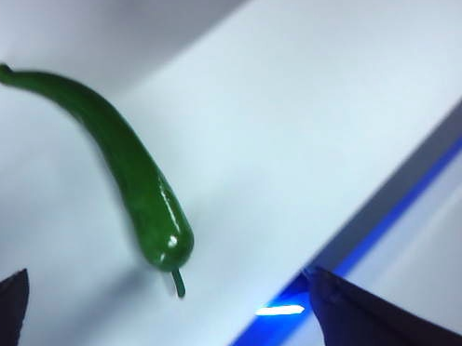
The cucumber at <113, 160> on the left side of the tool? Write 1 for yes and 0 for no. 1
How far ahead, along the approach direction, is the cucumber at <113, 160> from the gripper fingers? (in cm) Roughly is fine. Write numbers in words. Twelve centimetres.
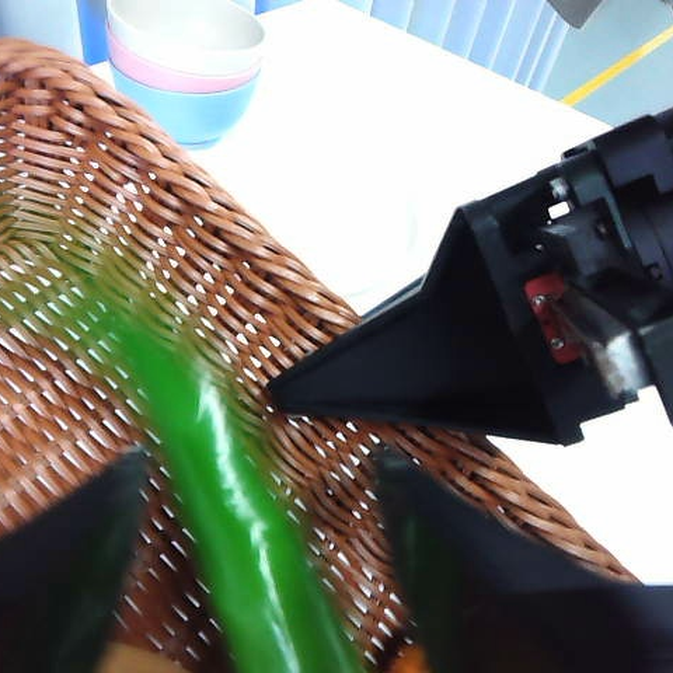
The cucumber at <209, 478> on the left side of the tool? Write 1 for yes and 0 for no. 1
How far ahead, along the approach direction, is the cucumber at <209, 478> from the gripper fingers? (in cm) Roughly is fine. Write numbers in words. Nine centimetres.
